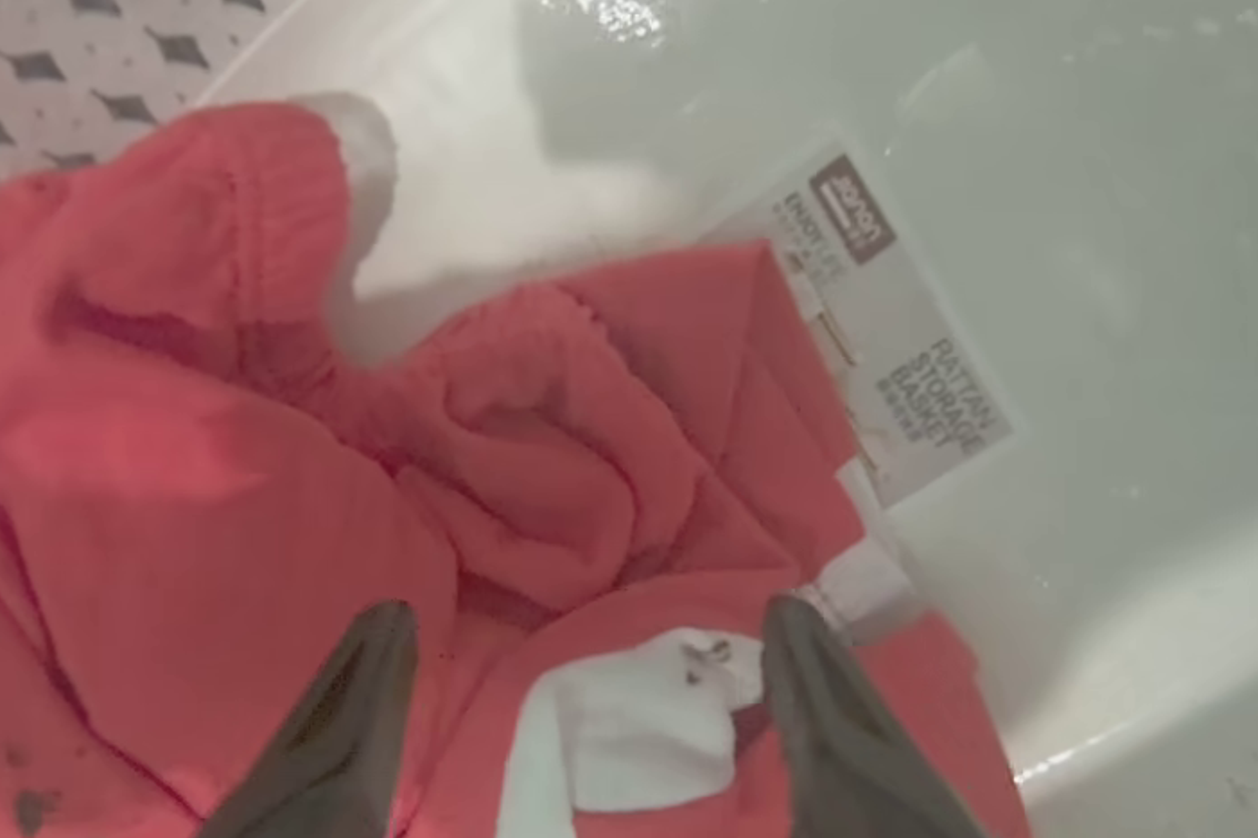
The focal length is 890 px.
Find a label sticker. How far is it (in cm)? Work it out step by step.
Location: (921, 404)
Edges: (773, 185), (957, 465)
Span in pixels = √((957 − 773)² + (465 − 185)²) = 335 px
Actual span ≈ 6.2 cm
Depth = focal length × actual span / span in pixels = 890 × 6.2 / 335 = 16.5 cm
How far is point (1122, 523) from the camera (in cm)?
16.4
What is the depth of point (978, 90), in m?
0.15
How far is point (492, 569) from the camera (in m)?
0.15
